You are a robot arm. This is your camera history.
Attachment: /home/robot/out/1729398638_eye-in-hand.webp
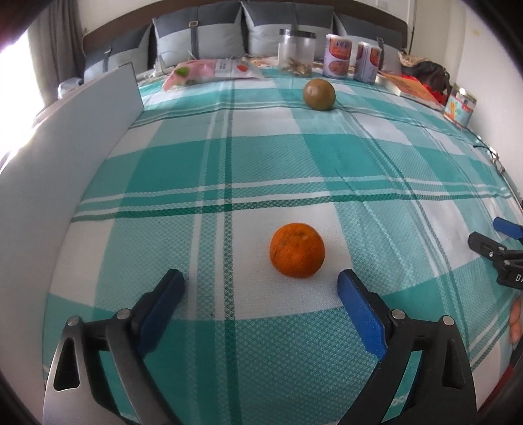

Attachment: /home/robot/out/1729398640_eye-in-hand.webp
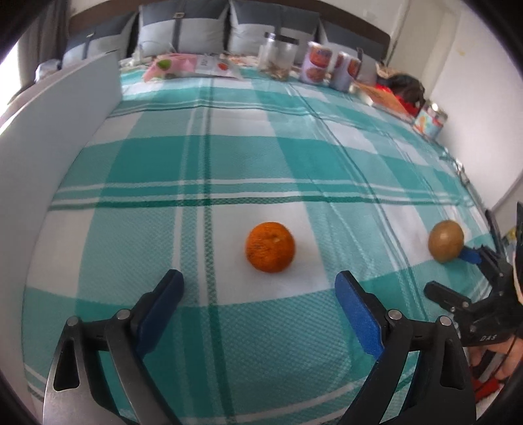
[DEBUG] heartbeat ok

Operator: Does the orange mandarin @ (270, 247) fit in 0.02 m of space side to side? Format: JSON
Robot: {"result": false}
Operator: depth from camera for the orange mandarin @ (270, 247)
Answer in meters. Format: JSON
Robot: {"result_m": 0.118}
